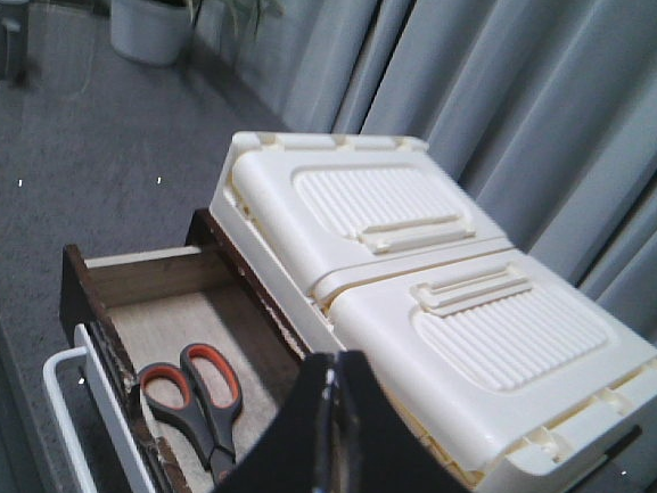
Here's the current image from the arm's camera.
**Quick one: depth of the point at x=292, y=68, in meters?**
Roughly 1.190 m

**What is the distance between the camera and the point at x=264, y=82, in meters?**
Roughly 1.248 m

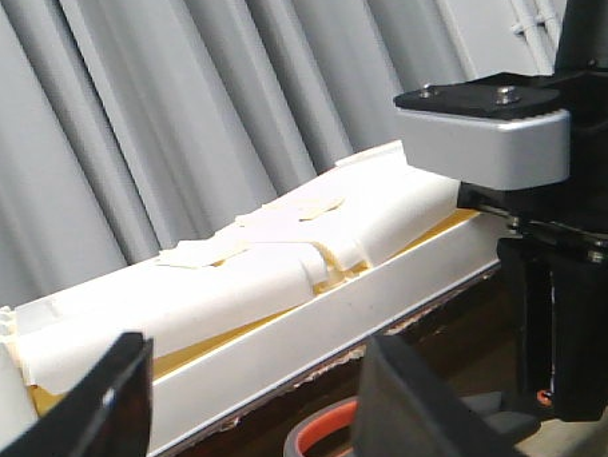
**Quick one: depth of the point at x=179, y=453, in meters?**
Roughly 0.276 m

**What is the distance between the camera and the point at x=489, y=237, in meters?**
Roughly 0.353 m

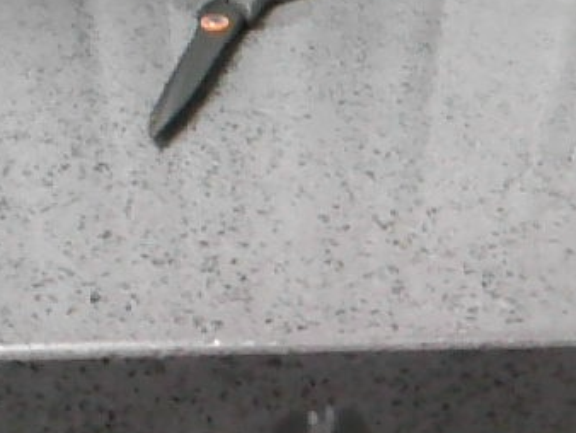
**Quick one: depth of the point at x=196, y=352, in meters?**
Roughly 0.195 m

**What is the distance between the camera and the point at x=17, y=135, in meters?**
Roughly 0.272 m

